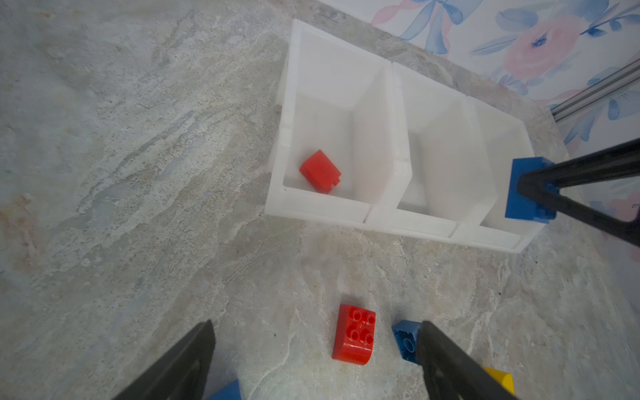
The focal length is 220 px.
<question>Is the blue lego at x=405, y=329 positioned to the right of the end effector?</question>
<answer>Yes</answer>
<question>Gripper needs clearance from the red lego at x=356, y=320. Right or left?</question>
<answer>Left</answer>
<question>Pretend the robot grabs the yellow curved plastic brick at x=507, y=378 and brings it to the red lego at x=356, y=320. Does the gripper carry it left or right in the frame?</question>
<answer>Left</answer>
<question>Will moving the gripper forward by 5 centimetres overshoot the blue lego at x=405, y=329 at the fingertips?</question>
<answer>No</answer>
